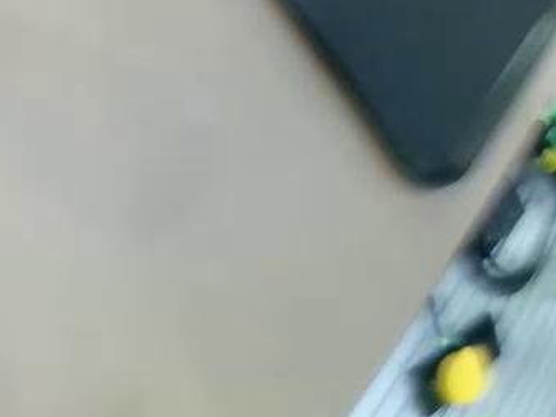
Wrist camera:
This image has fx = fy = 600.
Input: Is the point at x=180, y=14 nearer the camera than the point at x=336, y=153, or is it the reverse?
Output: Going with the point at x=180, y=14.
Input: Is the point at x=10, y=175 nearer the camera than the point at x=523, y=215, or is it the reverse?
Output: Going with the point at x=10, y=175.
Input: Is the point at x=319, y=32 nearer the camera than the point at x=115, y=156, or is it the reverse?
Output: Going with the point at x=115, y=156.
Input: The point at x=193, y=407 — depth? Give it in inches.
Output: Around 13.4 inches.
Input: How far is the point at x=336, y=153 to the point at x=319, y=32? Give it in inches.
Output: Close to 3.3 inches.
Input: For the log: distance between the point at x=115, y=156 and the point at x=10, y=175? Give it in inches.
Output: Somewhere around 2.4 inches.
Input: Could you tell me how far apart the point at x=193, y=407 and the point at x=180, y=14 really are? Give it in inches.
Output: It's about 9.4 inches.
